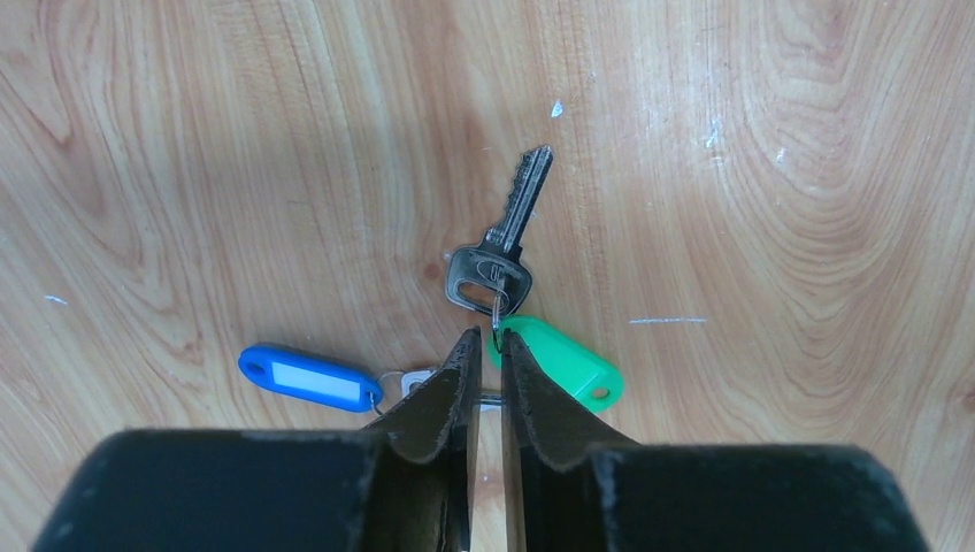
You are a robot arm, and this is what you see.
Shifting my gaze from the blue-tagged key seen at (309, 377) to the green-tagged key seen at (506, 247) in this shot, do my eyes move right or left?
Right
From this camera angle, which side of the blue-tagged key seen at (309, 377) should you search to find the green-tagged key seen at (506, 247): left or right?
Right
